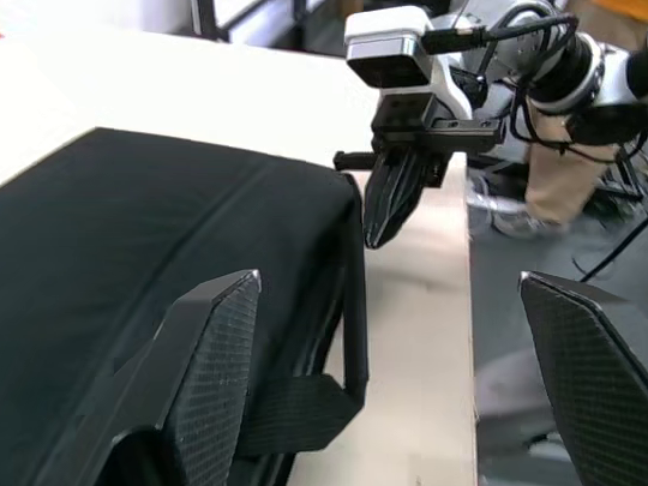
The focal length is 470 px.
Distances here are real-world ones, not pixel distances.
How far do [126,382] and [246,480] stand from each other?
0.629 ft

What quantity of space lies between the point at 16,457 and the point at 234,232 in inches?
6.81

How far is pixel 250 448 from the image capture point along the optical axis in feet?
0.767

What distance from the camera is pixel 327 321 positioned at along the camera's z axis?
30.8 cm

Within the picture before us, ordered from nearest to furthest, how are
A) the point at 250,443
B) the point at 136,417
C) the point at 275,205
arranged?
the point at 136,417, the point at 250,443, the point at 275,205

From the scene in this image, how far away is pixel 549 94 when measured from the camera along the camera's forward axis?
0.396 meters

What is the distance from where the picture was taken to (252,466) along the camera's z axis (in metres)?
0.234

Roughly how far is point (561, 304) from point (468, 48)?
0.243 m

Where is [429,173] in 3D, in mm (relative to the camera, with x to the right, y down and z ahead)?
(73, -48, 327)

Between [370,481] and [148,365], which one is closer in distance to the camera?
[148,365]

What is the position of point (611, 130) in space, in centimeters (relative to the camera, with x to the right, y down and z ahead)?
(25.5, -10.0, 40.5)

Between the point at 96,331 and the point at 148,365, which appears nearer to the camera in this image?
the point at 148,365

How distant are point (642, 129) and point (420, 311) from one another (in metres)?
0.268

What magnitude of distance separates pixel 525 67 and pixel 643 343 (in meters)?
0.348

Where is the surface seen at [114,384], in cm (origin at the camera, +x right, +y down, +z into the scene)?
(-2.8, 1.9, 6.4)

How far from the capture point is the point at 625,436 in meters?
0.062

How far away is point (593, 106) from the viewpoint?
397 millimetres

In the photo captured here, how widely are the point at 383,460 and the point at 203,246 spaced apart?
6.85 inches

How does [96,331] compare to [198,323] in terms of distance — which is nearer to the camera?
[198,323]

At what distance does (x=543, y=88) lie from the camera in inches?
15.36

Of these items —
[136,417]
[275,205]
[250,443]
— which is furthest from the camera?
[275,205]

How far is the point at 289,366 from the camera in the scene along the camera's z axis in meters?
0.277

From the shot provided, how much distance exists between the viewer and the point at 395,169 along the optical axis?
12.53 inches
